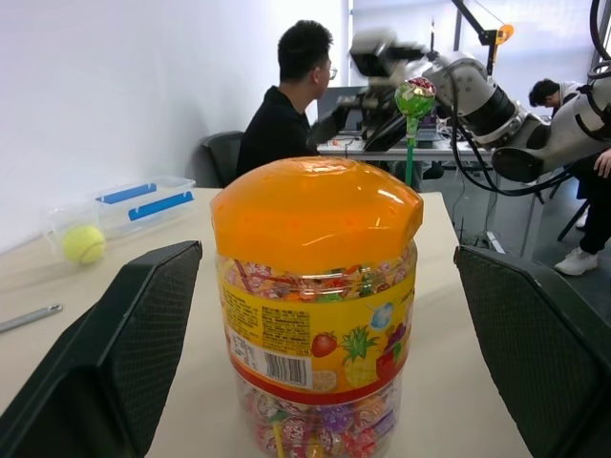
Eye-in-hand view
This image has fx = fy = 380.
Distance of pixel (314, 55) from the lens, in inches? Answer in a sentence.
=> I'd say 42.1 inches.
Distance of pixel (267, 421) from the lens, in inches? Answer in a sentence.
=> I'd say 9.2 inches.
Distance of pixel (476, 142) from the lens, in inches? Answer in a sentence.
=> I'd say 17.9 inches.
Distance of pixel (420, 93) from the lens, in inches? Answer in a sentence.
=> I'd say 8.8 inches.
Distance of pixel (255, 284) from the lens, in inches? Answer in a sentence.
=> I'd say 7.8 inches.
